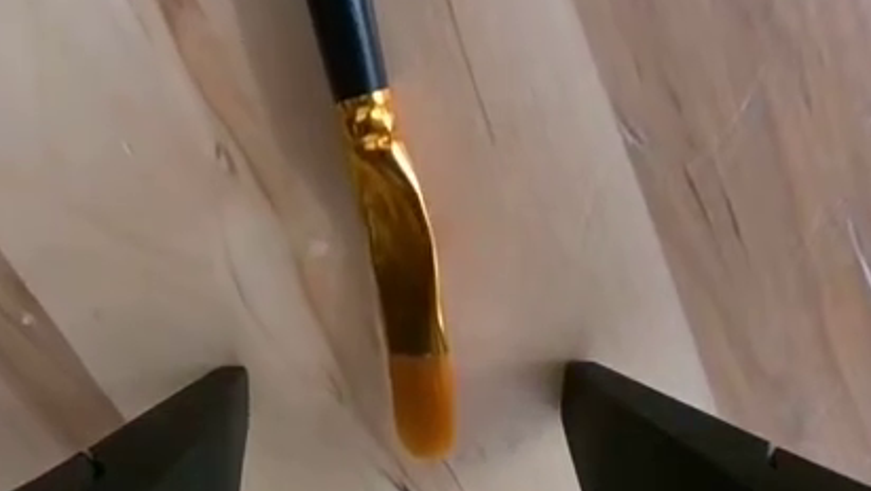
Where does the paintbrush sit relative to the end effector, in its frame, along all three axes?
It's 1 centimeter to the left, 4 centimeters up and 1 centimeter back.

